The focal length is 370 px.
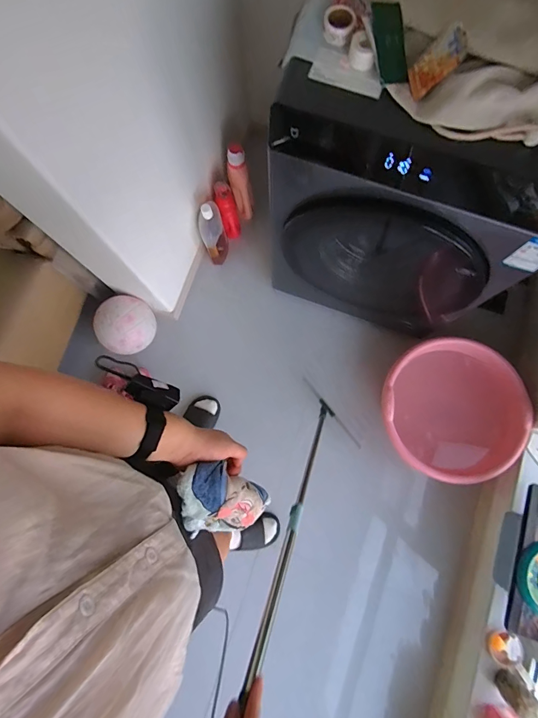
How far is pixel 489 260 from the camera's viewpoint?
2.537 ft

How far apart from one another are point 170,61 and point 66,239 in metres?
0.493

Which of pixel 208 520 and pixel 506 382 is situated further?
pixel 506 382

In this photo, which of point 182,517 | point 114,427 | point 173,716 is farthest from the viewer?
point 173,716

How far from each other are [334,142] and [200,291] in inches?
35.49

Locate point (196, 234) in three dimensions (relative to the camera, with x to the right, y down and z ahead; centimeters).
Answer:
(-25.1, -43.2, 127.3)

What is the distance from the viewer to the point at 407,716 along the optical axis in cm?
136.1

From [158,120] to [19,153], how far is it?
31.0 cm

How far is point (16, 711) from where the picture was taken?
0.189 meters

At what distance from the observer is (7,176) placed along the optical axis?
729 millimetres

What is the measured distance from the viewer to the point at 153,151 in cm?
88.1

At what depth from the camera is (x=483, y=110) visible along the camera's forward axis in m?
0.575

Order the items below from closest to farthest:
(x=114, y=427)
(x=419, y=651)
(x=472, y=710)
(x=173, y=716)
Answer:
(x=114, y=427) < (x=472, y=710) < (x=173, y=716) < (x=419, y=651)

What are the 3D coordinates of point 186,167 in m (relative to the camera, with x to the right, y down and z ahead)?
(-0.232, -0.536, 1.027)

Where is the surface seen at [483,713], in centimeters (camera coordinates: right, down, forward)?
(60.4, 99.7, 103.3)

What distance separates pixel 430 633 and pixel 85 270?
177.7cm

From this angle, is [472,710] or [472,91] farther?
[472,710]

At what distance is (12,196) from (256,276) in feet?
2.633

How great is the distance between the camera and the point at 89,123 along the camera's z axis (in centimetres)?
70.7

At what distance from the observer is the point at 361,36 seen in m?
0.612

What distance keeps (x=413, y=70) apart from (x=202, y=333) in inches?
43.07

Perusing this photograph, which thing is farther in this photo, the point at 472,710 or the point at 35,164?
the point at 472,710

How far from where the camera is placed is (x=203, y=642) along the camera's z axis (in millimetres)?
1300
